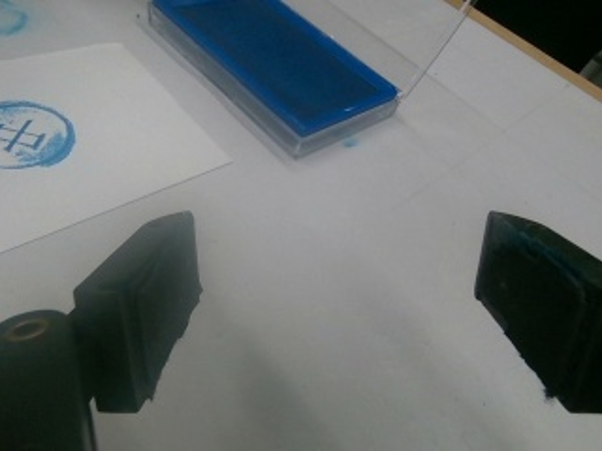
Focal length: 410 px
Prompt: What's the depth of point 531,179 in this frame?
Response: 25.2cm

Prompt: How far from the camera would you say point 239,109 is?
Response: 22.0cm

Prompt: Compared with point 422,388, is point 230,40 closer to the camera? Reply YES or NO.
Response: NO

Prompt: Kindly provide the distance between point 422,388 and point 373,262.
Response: 5.5cm

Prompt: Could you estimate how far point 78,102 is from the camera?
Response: 19.3cm

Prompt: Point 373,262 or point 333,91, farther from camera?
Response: point 333,91

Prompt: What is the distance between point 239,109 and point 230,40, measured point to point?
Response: 4.7cm

